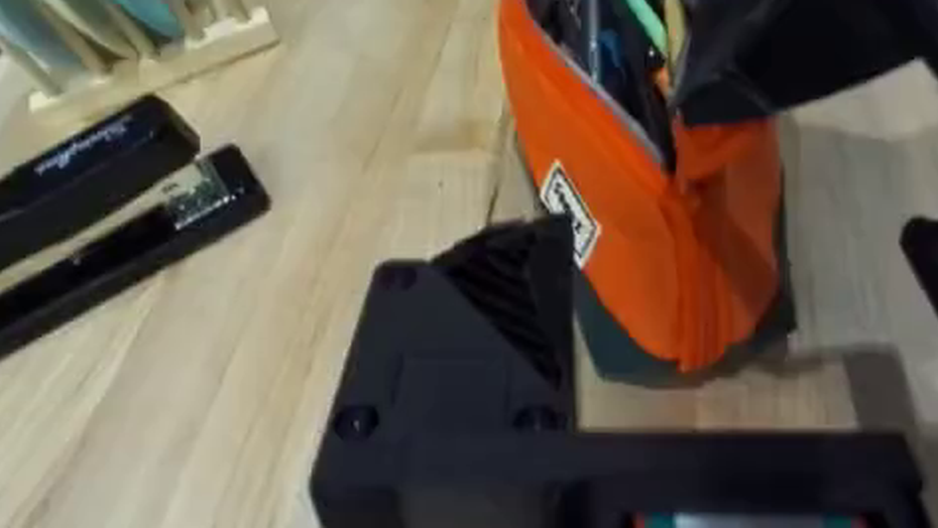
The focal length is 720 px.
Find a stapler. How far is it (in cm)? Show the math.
Pixel: (108, 209)
Opposite edges: (35, 159), (110, 297)
Size in the image = sqrt((110 - 35)^2 + (297 - 159)^2) = 157 px
Real size ≈ 6.5 cm
Depth = focal length * real size / size in the image = 720 * 6.5 / 157 = 29.8 cm
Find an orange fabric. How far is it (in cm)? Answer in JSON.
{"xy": [681, 268], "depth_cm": 21.9}
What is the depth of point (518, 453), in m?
0.112
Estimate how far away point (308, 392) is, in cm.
27.7
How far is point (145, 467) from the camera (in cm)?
26.4
